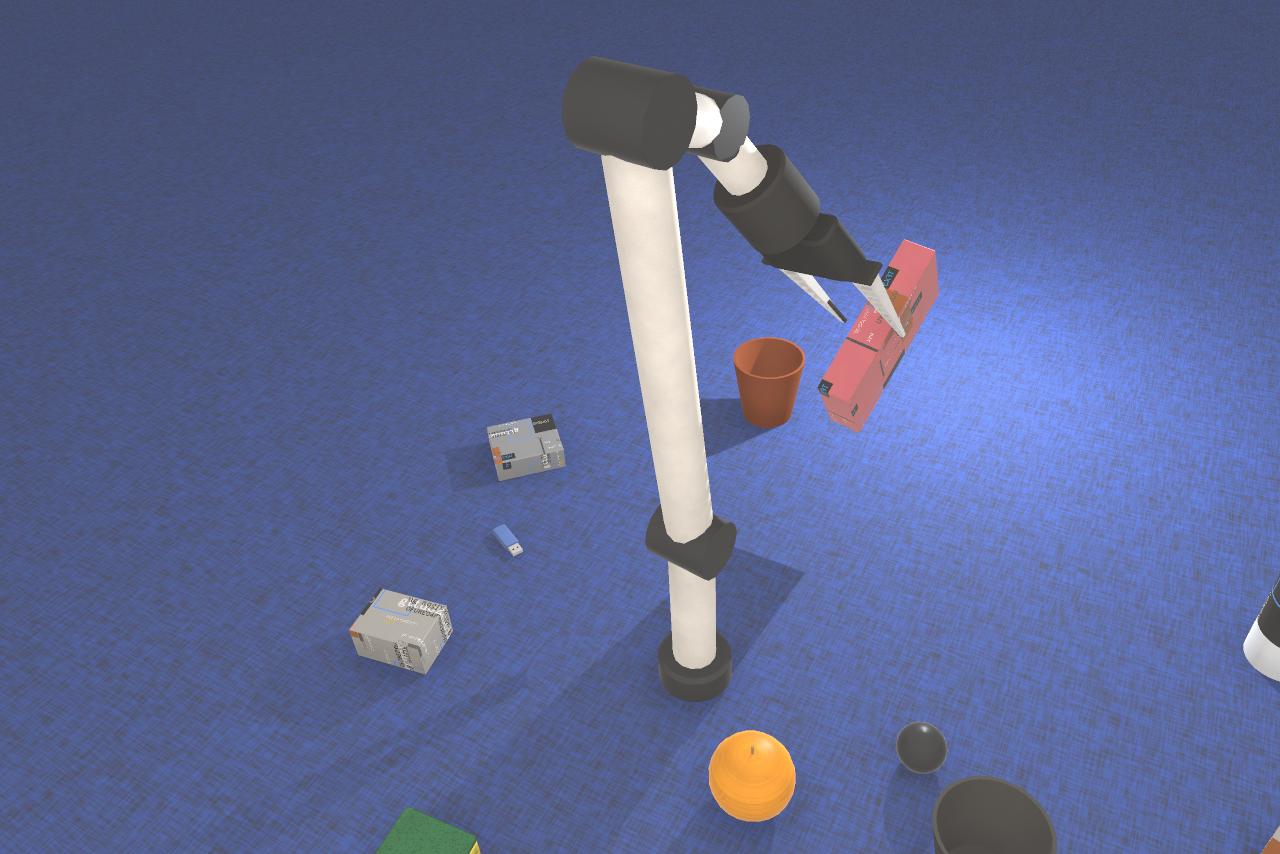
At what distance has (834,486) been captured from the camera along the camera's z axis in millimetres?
1150

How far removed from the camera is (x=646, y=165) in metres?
0.556

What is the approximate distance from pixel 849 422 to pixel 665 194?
507mm

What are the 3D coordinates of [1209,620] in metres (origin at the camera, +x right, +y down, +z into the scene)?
(0.558, 0.190, 0.974)

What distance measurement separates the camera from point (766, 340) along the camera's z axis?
1.239 m

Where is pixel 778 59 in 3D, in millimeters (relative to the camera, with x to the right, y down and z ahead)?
(310, -824, 2227)

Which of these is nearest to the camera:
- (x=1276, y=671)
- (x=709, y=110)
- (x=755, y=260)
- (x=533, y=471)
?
(x=709, y=110)

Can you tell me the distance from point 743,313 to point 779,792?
30.91 inches

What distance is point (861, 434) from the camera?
121.8cm

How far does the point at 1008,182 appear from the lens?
171.0 cm

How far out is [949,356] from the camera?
133.2 cm

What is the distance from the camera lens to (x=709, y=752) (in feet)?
2.926

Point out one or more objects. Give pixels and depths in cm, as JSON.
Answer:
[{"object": "plug", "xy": [507, 539], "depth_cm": 110.0}]

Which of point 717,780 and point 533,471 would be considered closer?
point 717,780

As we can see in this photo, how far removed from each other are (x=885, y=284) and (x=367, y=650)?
2.072 ft

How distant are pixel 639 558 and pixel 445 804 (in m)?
0.329

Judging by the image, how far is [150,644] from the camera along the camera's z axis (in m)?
1.023

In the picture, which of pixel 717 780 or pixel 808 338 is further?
pixel 808 338
